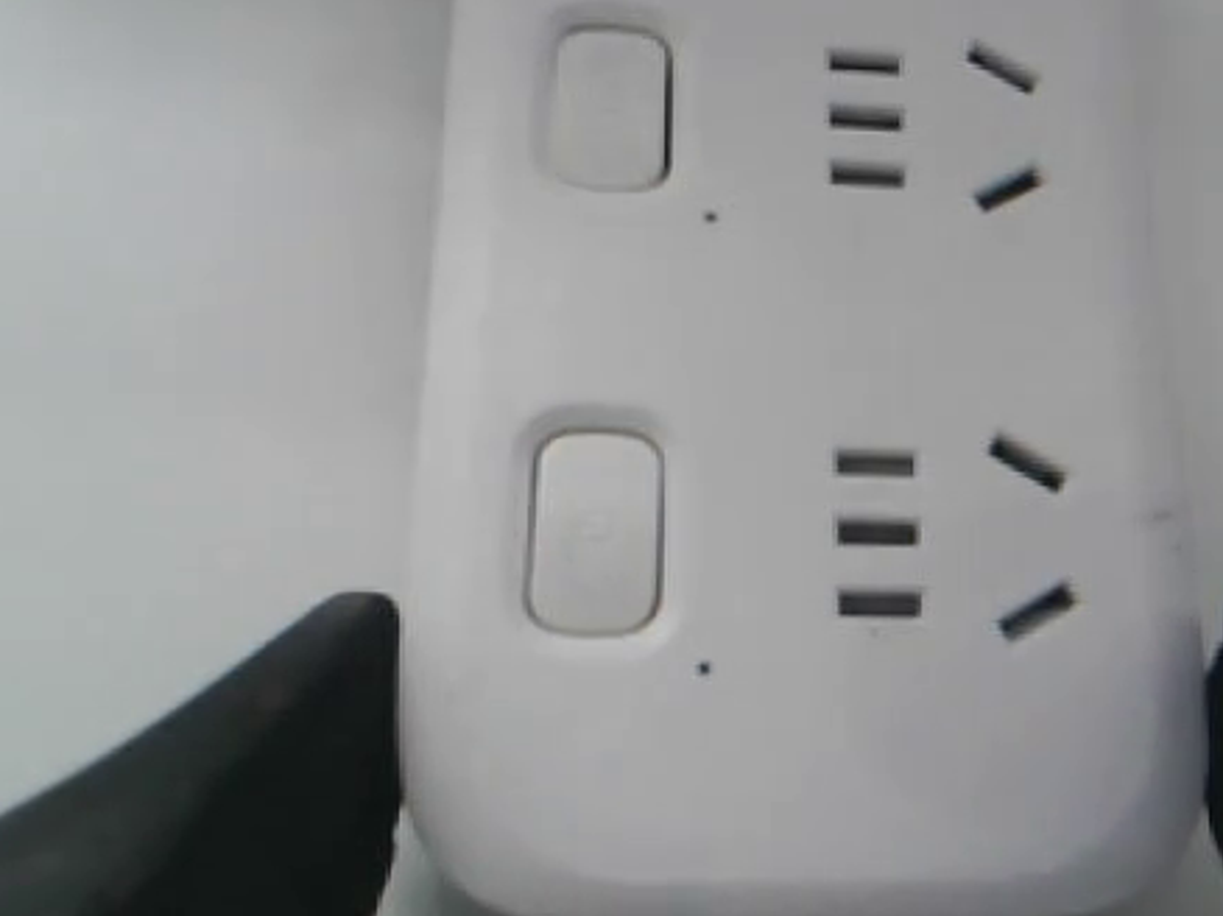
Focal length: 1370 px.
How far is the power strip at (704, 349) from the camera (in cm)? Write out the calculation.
True size ≈ 6.8 cm
Edge pixels: (431, 349), (1154, 349)
Size in pixels = 1154 - 431 = 723 px
Distance from the camera = focal length · true size / size in pixels = 1370 · 6.8 / 723 = 12.9 cm
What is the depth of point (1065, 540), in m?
0.124
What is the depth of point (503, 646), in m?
0.103
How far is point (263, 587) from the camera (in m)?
0.141
